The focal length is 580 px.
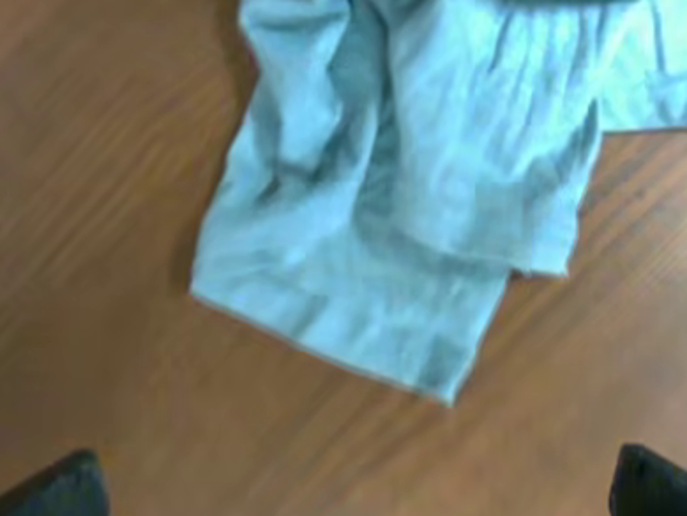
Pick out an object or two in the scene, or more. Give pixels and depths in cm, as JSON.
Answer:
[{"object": "garment", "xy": [414, 186], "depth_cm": 24.0}]

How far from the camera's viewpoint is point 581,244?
0.802 feet

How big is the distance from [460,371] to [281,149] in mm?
124

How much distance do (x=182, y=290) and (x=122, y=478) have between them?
0.292 feet

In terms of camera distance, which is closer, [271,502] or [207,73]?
[271,502]

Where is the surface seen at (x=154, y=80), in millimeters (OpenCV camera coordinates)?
(-89, -84, 278)

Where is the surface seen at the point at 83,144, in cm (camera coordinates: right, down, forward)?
(-12.4, -5.4, 27.9)

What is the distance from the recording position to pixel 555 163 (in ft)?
0.80

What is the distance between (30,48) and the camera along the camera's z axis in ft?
0.94

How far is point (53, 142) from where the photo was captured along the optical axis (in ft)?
0.92

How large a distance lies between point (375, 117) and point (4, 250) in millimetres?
187

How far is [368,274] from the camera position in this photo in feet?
0.83

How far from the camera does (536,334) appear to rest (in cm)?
24.3

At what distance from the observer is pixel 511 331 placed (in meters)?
0.24

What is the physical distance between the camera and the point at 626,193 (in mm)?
244

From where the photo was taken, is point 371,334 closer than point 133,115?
Yes

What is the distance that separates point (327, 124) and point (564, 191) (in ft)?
0.35
